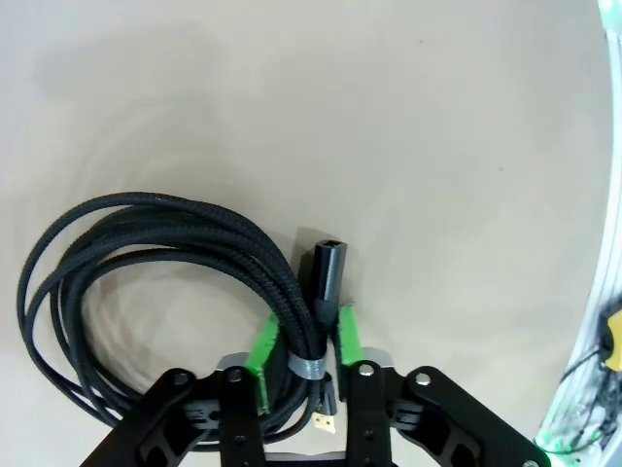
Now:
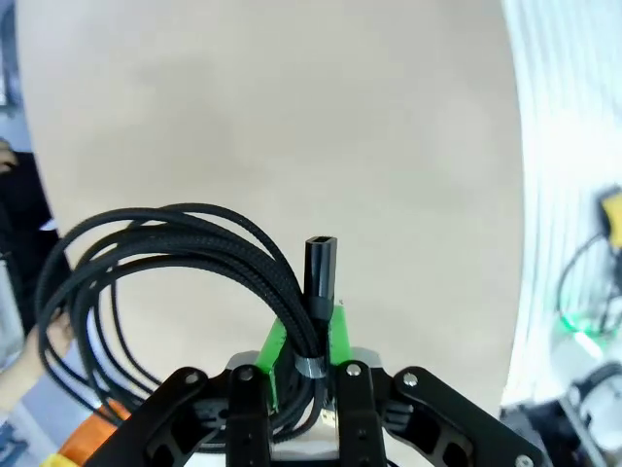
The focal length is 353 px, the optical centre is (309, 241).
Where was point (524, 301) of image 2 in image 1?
hidden
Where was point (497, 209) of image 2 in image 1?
[521, 411]
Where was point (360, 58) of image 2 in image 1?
[341, 147]
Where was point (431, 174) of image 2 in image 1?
hidden
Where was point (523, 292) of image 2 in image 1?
hidden
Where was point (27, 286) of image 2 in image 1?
out of view
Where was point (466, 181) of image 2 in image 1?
[493, 386]
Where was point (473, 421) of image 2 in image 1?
on the gripper
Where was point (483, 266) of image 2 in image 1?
out of view
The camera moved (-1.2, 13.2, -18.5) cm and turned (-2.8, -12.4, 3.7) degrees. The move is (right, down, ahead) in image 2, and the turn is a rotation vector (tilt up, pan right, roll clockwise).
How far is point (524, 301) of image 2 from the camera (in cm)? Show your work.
Same point in image 1: hidden, so can't triangulate
Depth by eye ~ 54.4 cm
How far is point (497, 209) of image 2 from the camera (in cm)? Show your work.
Same point in image 1: (521, 411)
Lens distortion: too large to triangulate
Depth by eye ~ 34.7 cm
